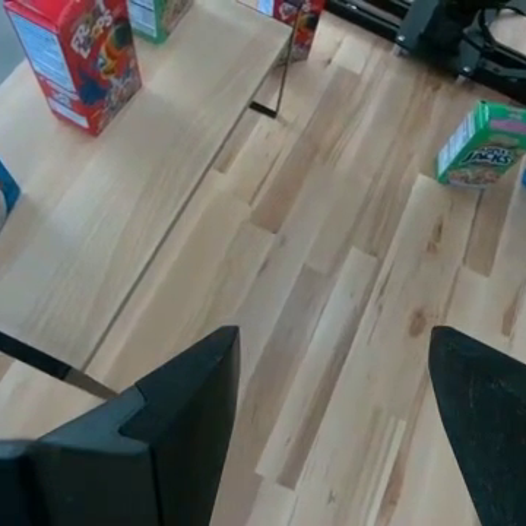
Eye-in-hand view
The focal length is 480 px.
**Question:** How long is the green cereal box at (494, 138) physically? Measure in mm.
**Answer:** 128

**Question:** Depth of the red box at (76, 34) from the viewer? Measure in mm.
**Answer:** 322

